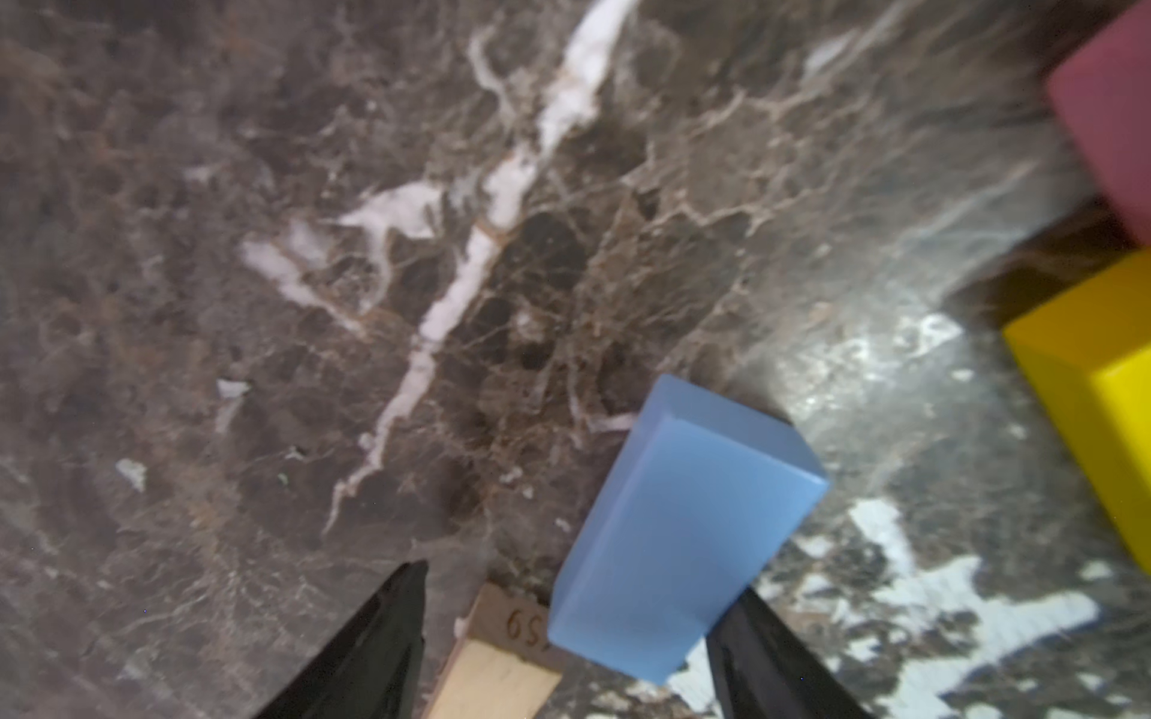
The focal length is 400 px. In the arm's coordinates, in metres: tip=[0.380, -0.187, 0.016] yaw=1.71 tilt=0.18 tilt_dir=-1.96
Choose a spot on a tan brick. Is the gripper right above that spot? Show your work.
Tan brick: at (499, 666)
Where the gripper would land: (563, 585)
Error right in the picture ≈ -0.015 m
Error up in the picture ≈ -0.017 m
Picture right, in the arm's axes = (cos(yaw), sin(yaw)) = (cos(1.71), sin(1.71)) = (-0.139, 0.990)
Picture up, in the arm's axes = (-sin(yaw), cos(yaw)) = (-0.990, -0.139)
Move = error right · picture right + error up · picture up = -0.015 · (-0.139, 0.990) + (-0.017) · (-0.990, -0.139) = (0.019, -0.012) m
New position = tip + move = (0.380, -0.187) + (0.019, -0.012) = (0.399, -0.199) m
Length of the move = √(0.019² + (-0.012)²) = 0.022 m
Lined up (within 0.02 m)? 0.022 ≥ 0.02, so no
